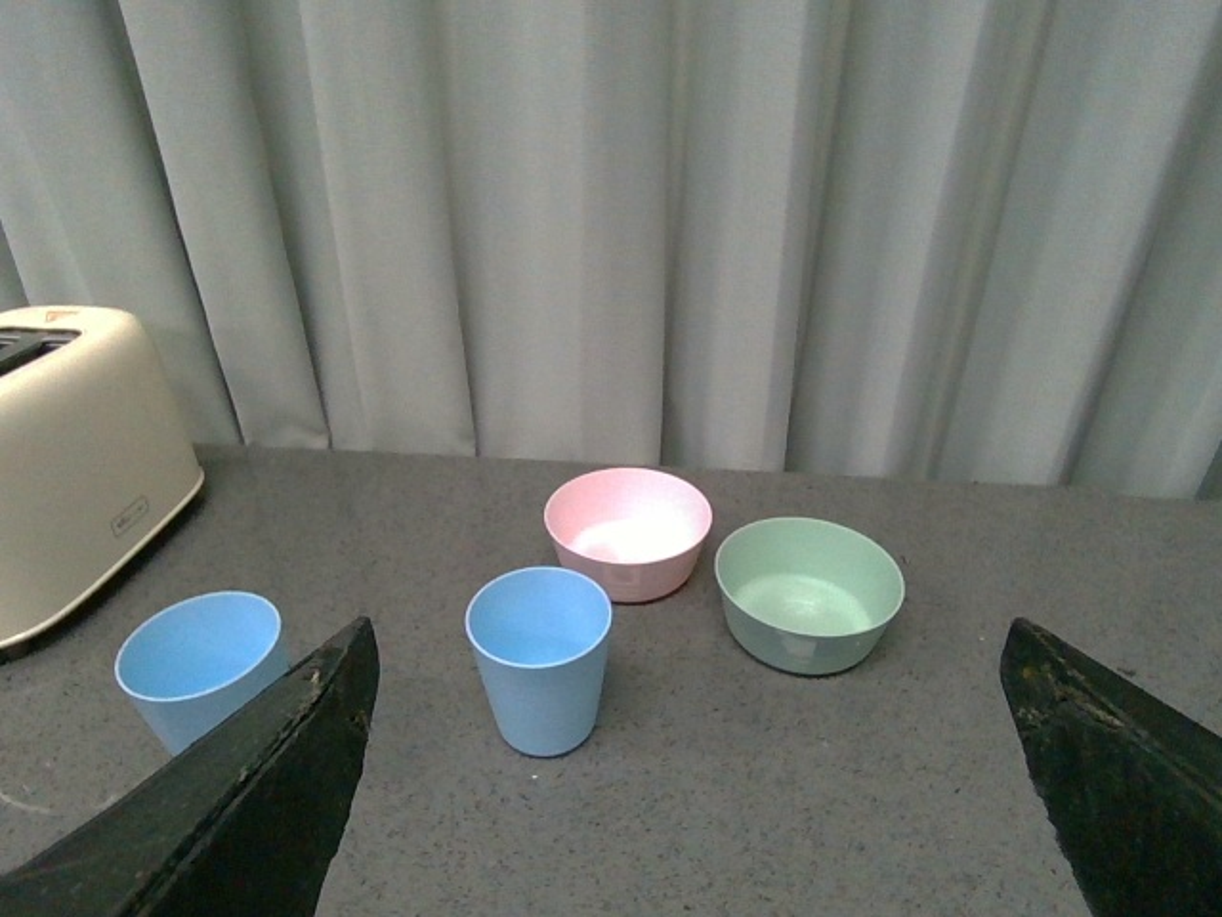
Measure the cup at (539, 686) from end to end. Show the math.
Real size ≈ 10.2 cm
Edges: (539, 568), (539, 755)
Size in pixels = 755 − 568 = 187 px
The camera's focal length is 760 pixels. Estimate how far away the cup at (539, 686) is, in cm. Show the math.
Depth = focal length × real size / size in pixels = 760 × 10.2 / 187 = 41.5 cm
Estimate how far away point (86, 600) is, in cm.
54.0
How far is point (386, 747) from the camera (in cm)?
42.9
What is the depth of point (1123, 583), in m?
0.551
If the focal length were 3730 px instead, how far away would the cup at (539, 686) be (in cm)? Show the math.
Depth = focal length × real size / size in pixels = 3730 × 10.2 / 187 = 203.5 cm
